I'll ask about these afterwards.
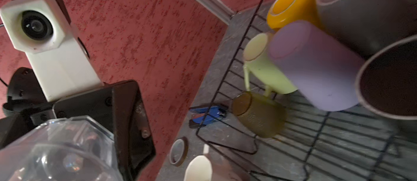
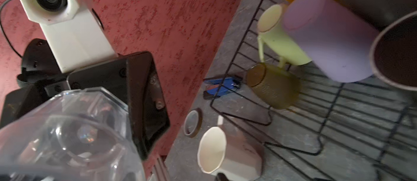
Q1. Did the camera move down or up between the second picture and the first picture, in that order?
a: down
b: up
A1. b

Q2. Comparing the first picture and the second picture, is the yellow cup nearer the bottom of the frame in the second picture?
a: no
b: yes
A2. a

